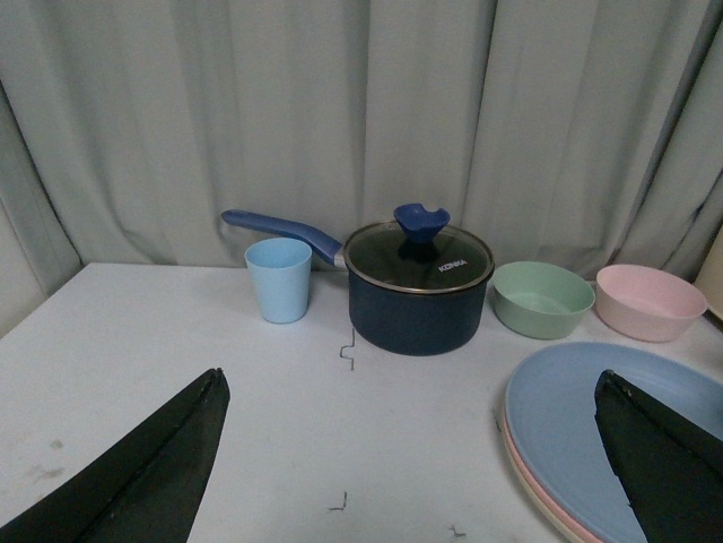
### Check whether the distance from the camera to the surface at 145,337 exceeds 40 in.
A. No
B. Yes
A

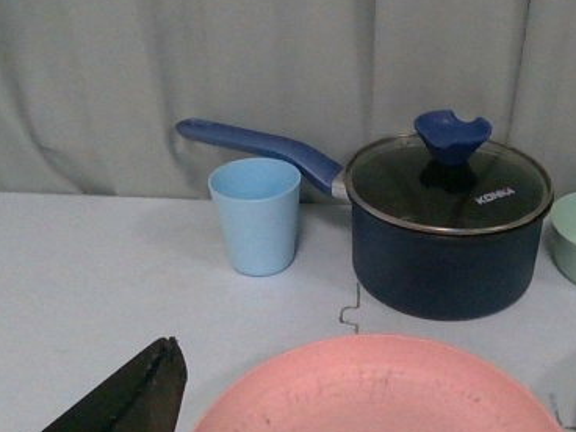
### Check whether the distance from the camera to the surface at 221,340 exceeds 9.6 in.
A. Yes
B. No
A

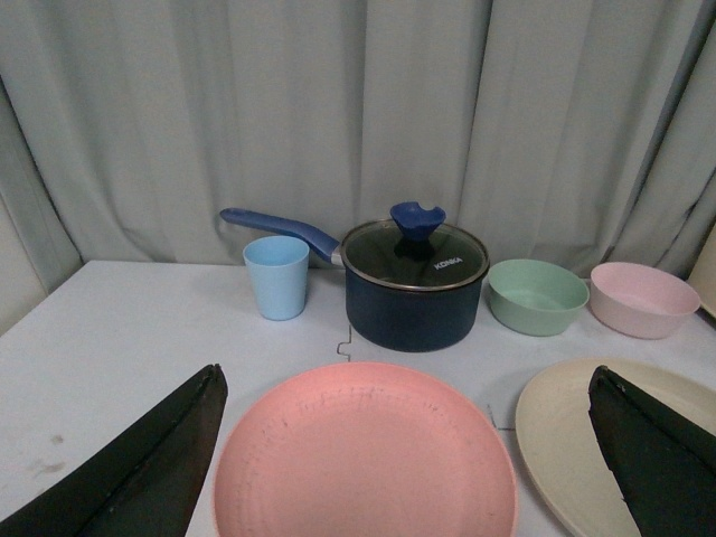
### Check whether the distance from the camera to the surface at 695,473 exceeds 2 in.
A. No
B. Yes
B

